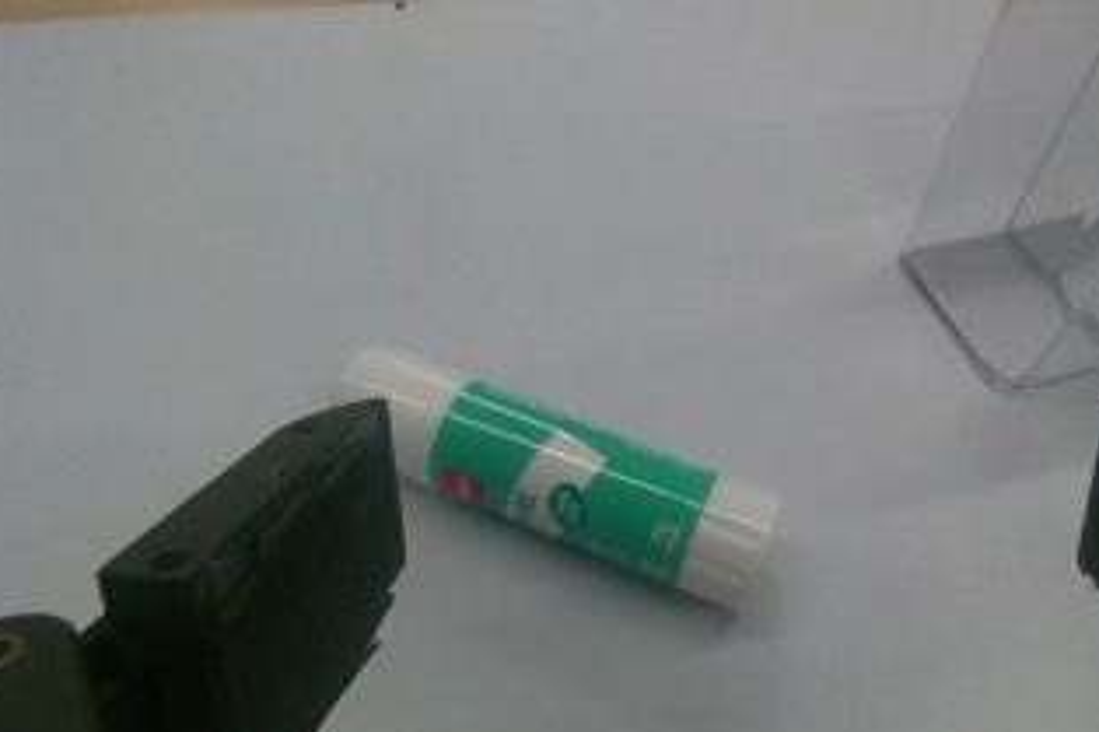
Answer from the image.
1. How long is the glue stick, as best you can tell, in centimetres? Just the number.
9.4
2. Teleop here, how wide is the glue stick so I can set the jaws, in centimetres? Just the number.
2.4
